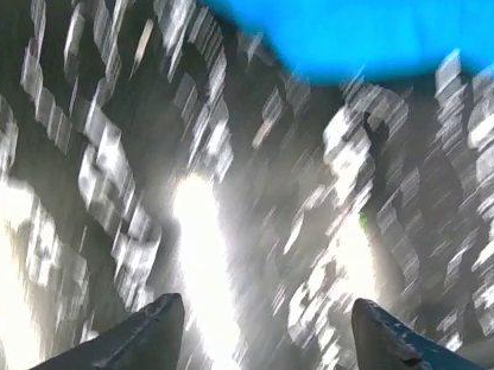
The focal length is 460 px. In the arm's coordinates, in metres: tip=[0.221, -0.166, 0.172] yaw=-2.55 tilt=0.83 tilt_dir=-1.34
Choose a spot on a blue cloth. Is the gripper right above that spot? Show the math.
Blue cloth: at (339, 20)
Where the gripper would land: (180, 254)
Gap right in the picture ≈ 0.098 m
Gap up in the picture ≈ 0.152 m
Picture right, in the arm's axes = (cos(yaw), sin(yaw)) = (cos(-2.55), sin(-2.55)) = (-0.830, -0.558)
Picture up, in the arm's axes = (-sin(yaw), cos(yaw)) = (0.558, -0.830)
Move = gap right × picture right + gap up × picture up = 0.098 × (-0.830, -0.558) + 0.152 × (0.558, -0.830) = (0.003, -0.181) m
New position = tip + move = (0.221, -0.166) + (0.003, -0.181) = (0.224, -0.347) m
Length of the move = √(0.003² + (-0.181)²) = 0.181 m
Lined up (within 0.02 m)? 0.181 ≥ 0.02, so no
